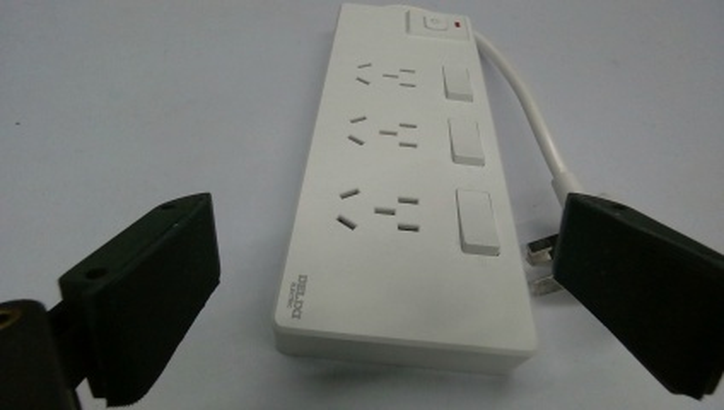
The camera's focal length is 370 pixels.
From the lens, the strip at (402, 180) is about 155mm away.
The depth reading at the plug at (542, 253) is 153mm.
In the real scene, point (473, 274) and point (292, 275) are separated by 64mm, point to point.
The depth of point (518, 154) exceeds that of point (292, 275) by 77mm.
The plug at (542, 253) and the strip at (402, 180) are 65mm apart.
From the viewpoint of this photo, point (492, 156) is 167mm away.
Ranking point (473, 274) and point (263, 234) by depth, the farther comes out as point (263, 234).
